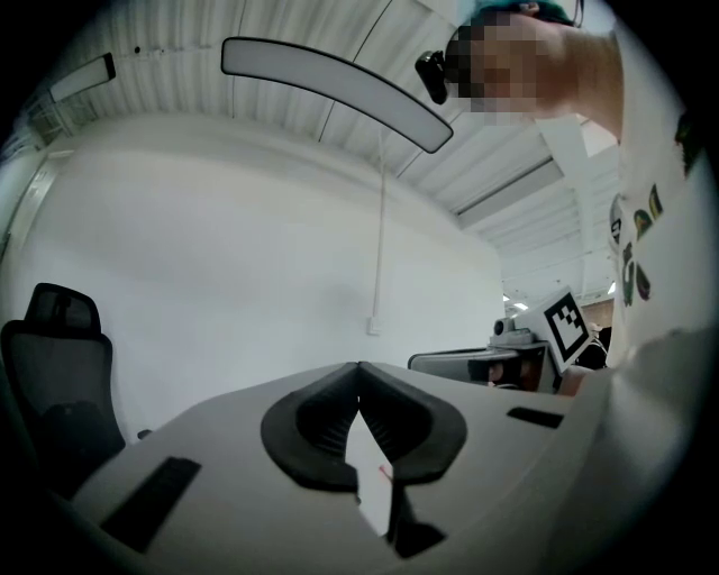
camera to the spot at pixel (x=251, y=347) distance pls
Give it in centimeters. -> Close to 64.6 cm.
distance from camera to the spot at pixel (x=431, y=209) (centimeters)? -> Depth: 151.8 cm.
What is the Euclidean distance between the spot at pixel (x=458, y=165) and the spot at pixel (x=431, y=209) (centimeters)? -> Straight line: 48.2 cm.
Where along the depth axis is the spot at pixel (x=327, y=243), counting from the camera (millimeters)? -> It's about 935 mm away.
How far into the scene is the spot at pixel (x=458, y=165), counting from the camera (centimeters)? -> It's about 114.2 cm away.
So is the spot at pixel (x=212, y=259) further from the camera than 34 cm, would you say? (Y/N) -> Y.
